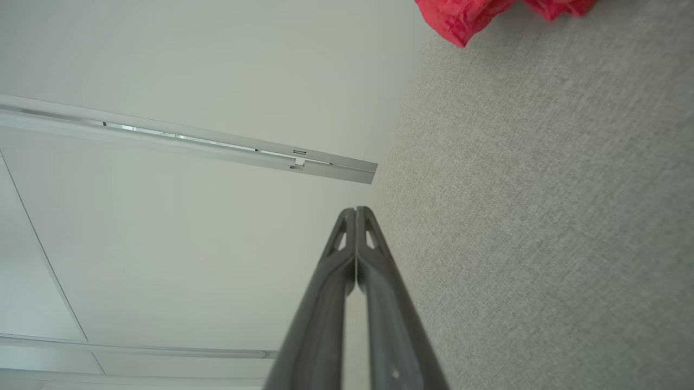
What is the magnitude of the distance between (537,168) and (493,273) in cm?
6.9

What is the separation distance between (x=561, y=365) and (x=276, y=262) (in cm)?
92.3

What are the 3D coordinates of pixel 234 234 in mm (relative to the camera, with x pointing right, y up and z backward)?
(-367, -128, -868)

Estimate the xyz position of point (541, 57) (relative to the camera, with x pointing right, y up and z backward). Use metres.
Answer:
(0.116, 0.082, -0.156)

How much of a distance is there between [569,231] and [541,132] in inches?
2.26

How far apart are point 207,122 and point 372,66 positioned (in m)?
0.431

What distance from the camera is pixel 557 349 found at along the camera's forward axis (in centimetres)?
12.6

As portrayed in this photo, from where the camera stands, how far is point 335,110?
68.9 cm

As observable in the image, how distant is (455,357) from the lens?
7.41 inches

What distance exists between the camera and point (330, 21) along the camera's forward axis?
1.907ft

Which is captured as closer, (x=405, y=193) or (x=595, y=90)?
(x=595, y=90)

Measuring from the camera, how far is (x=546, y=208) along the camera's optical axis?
0.464 feet

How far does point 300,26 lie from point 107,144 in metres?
0.576

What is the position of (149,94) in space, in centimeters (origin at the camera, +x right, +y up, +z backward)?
(-47.0, 23.9, -62.2)

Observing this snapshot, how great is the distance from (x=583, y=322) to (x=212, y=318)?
1.255 meters

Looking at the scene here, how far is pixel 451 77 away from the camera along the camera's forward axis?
249 mm

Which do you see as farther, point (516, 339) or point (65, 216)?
point (65, 216)

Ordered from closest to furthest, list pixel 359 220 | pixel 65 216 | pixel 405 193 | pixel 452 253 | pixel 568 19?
pixel 359 220 < pixel 568 19 < pixel 452 253 < pixel 405 193 < pixel 65 216

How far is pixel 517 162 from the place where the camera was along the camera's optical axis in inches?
6.42

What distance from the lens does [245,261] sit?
3.081 feet

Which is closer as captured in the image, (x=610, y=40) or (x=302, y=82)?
(x=610, y=40)

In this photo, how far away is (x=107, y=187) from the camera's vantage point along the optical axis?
731 millimetres

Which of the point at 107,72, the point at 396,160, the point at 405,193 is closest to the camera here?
the point at 405,193
